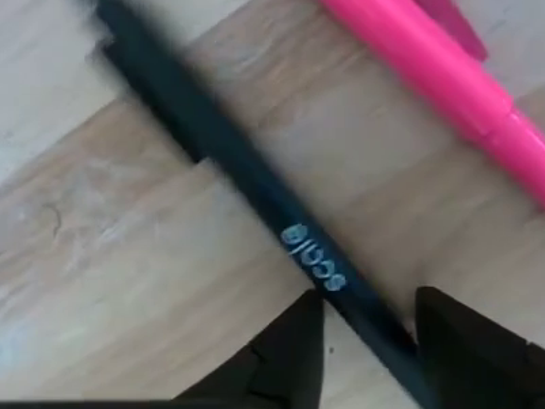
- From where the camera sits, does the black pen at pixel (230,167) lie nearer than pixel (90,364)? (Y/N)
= Y
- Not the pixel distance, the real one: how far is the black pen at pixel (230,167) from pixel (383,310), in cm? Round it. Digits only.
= 4
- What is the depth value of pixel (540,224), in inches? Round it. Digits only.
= 3
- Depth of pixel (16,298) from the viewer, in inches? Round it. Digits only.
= 4
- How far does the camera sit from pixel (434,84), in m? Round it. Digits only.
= 0.07
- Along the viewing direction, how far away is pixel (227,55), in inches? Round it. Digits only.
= 3
